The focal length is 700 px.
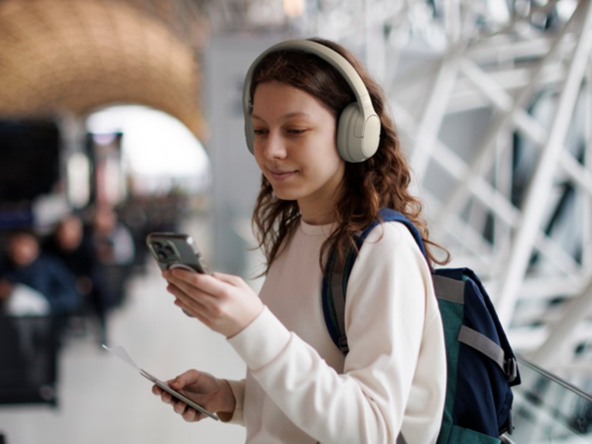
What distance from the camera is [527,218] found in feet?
18.9

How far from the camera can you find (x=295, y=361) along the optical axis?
1.38 meters

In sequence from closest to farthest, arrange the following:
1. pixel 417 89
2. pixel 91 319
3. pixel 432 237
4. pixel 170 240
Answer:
pixel 170 240
pixel 432 237
pixel 91 319
pixel 417 89

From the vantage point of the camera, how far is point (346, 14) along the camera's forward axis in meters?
18.2

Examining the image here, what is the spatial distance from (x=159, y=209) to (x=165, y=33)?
10199 millimetres

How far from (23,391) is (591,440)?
4176mm

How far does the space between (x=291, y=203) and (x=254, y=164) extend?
40.2 ft

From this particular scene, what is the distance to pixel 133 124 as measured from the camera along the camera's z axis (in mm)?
78267

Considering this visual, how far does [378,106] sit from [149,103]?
7316 centimetres

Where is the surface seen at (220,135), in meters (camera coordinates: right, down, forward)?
(-1.57, -1.81, 14.51)

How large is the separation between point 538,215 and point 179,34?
105ft

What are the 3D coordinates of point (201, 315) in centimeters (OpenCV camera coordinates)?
(-19, 19, 139)

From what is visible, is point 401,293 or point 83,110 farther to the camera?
point 83,110

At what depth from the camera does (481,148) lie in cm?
710

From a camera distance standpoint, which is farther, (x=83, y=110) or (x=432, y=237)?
(x=83, y=110)

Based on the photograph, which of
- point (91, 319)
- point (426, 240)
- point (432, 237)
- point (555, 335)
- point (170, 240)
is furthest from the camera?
point (91, 319)

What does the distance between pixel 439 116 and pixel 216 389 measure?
8.31 m

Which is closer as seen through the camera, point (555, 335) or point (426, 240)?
point (426, 240)

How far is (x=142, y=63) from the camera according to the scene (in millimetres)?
53420

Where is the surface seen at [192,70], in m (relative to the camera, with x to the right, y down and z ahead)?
(-5.66, -8.25, 37.94)

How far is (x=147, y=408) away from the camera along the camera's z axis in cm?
637

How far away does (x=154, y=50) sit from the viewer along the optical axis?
4626cm

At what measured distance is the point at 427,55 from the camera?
53.7ft
